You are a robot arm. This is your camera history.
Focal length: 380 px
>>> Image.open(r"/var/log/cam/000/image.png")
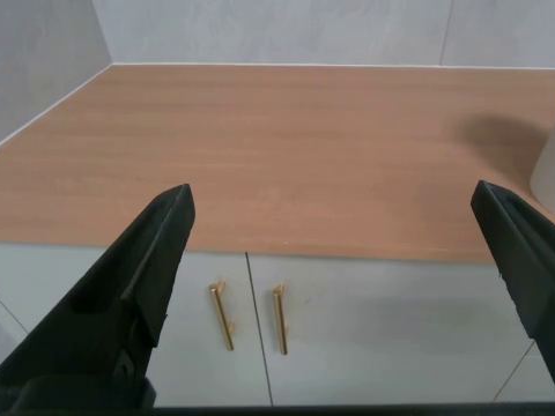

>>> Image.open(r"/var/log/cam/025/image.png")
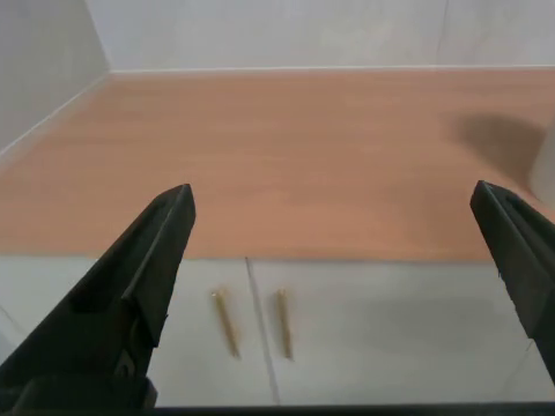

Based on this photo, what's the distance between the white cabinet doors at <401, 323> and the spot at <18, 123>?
71.3 centimetres.

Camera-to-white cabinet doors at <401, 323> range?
51.3 centimetres.

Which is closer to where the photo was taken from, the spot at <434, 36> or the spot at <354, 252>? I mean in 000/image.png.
The spot at <354, 252>.

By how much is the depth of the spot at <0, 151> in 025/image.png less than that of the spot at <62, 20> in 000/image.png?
12.1 centimetres.

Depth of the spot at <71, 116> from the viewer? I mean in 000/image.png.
70.1 centimetres.

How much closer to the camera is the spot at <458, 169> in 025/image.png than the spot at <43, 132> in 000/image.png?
14.1 centimetres.

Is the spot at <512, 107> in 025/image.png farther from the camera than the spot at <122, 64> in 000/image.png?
No.

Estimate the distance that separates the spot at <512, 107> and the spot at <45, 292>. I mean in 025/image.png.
81.8 centimetres.

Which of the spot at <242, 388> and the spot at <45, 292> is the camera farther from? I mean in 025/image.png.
The spot at <242, 388>.

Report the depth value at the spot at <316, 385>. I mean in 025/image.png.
69.9 centimetres.

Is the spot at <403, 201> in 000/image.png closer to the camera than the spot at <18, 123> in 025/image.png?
Yes.

